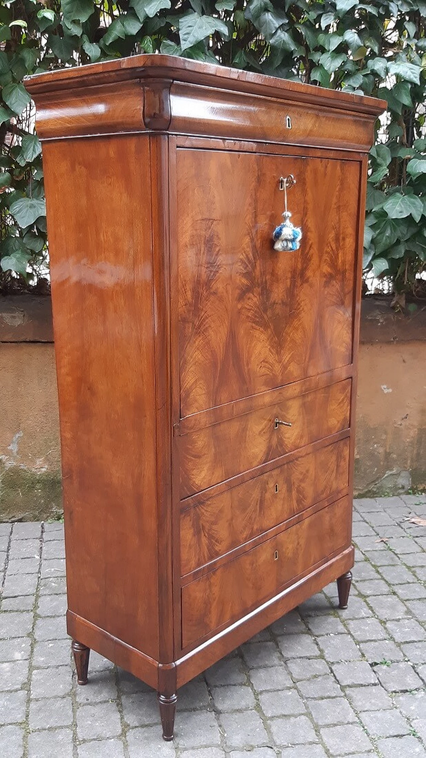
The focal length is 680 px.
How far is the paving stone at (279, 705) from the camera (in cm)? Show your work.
Edge pixels: (260, 705), (302, 701)
Physical size ≈ 15.3 cm
Size in pixels = √((302 − 260)² + (705 − 701)²) = 42 px
Distance = focal length × physical size ÷ size in pixels = 680 × 15.3 ÷ 42 = 247.7 cm
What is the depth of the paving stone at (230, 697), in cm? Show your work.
Edge pixels: (213, 700), (253, 695)
Physical size ≈ 14.8 cm
Size in pixels = √((253 − 213)² + (700 − 695)²) = 40 px
Distance = focal length × physical size ÷ size in pixels = 680 × 14.8 ÷ 40 = 251.6 cm
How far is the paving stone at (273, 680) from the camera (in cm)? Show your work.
Edge pixels: (250, 682), (290, 676)
Physical size ≈ 15.4 cm
Size in pixels = √((290 − 250)² + (682 − 676)²) = 40 px
Distance = focal length × physical size ÷ size in pixels = 680 × 15.4 ÷ 40 = 261.8 cm
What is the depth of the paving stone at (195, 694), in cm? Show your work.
Edge pixels: (201, 675), (200, 709)
Physical size ≈ 12.5 cm
Size in pixels = √((201 − 200)² + (709 − 675)²) = 34 px
Distance = focal length × physical size ÷ size in pixels = 680 × 12.5 ÷ 34 = 250.0 cm
